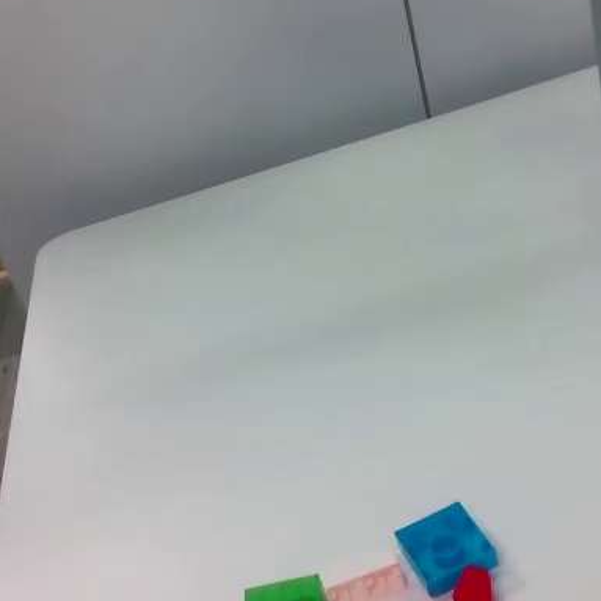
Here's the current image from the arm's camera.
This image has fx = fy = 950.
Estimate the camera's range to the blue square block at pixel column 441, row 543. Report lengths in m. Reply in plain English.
The range from the camera to the blue square block at pixel column 441, row 543 is 0.39 m.
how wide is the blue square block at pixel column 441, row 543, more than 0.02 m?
yep
